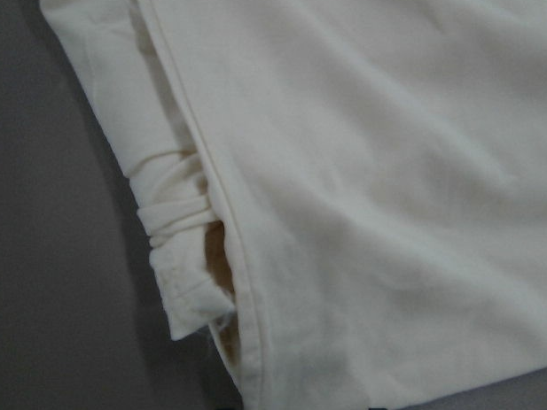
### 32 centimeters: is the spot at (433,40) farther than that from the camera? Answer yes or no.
no

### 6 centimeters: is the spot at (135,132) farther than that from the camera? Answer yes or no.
yes

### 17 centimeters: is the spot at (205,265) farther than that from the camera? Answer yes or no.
no

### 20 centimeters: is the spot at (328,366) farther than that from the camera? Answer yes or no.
no

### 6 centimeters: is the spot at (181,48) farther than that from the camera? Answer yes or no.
yes

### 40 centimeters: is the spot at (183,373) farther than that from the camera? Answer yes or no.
no

